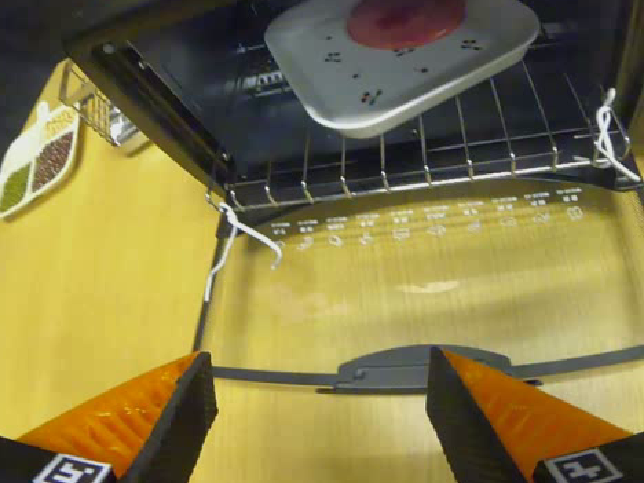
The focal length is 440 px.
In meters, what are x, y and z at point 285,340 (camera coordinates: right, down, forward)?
(-0.023, 0.074, 0.279)

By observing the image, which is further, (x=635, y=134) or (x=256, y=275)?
(x=256, y=275)

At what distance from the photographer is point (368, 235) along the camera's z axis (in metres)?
0.294

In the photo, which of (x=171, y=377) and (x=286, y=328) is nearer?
(x=171, y=377)

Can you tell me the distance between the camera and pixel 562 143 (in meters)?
0.212

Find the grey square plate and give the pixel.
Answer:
[396, 41]

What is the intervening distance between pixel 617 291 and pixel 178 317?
294 millimetres

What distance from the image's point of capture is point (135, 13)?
144 millimetres

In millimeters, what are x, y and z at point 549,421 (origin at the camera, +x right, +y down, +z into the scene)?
(57, 56, 94)

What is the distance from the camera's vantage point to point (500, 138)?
233 mm

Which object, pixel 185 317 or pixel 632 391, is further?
pixel 185 317

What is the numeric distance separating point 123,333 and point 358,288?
19.3cm

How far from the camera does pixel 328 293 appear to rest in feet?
0.933

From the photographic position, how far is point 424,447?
0.217 metres

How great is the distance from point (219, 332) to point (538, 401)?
0.231 metres

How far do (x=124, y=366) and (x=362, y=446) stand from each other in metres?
0.191

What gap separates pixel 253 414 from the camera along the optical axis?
26.4 cm

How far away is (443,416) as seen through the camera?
0.131 metres
